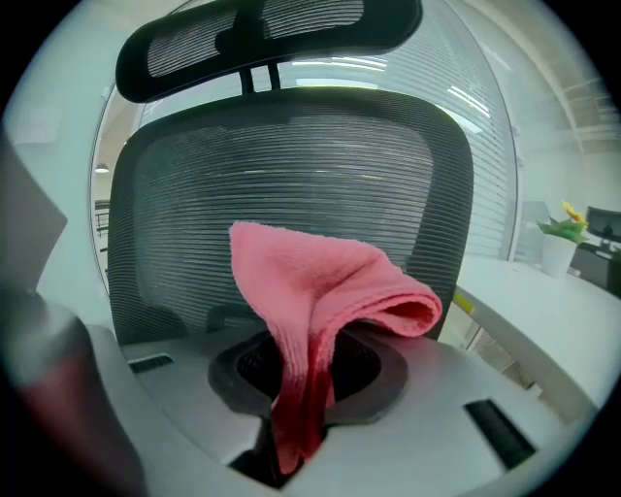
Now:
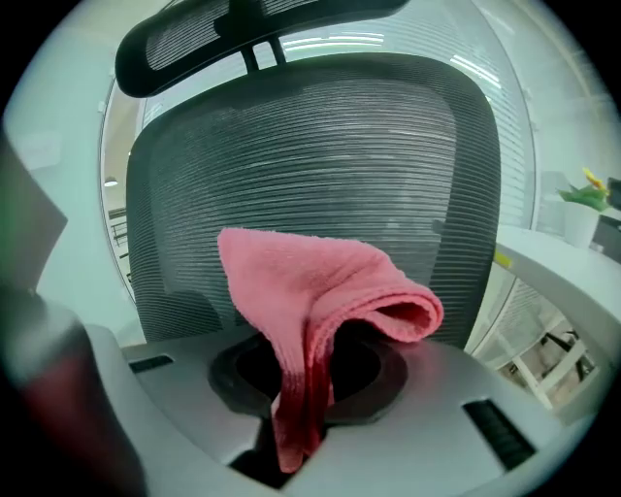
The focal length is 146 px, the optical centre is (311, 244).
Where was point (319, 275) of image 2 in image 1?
moved
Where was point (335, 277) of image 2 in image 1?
moved
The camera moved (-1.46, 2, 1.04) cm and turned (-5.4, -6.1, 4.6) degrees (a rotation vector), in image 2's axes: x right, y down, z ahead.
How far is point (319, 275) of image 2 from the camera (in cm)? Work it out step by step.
In image 1: it moved, so can't triangulate
Estimated depth ~ 8.1 cm
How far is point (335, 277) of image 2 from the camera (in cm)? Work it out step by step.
In image 1: it moved, so can't triangulate
Estimated depth ~ 8.2 cm
